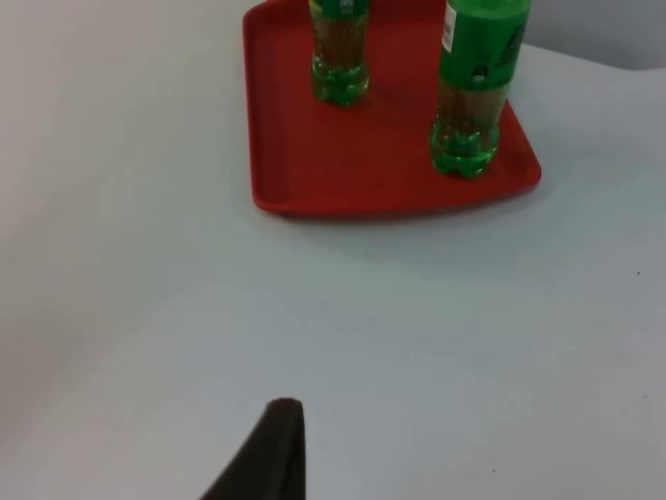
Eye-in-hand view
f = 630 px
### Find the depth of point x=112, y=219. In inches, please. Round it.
That's 22 inches.

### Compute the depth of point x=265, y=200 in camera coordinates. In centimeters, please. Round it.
56 centimeters from the camera.

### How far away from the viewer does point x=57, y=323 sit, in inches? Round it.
Approximately 19 inches.

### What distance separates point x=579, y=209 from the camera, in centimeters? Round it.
Depth: 55 centimeters.

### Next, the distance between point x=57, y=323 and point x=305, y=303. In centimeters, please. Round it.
It's about 19 centimeters.

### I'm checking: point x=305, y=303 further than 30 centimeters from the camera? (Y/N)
Y

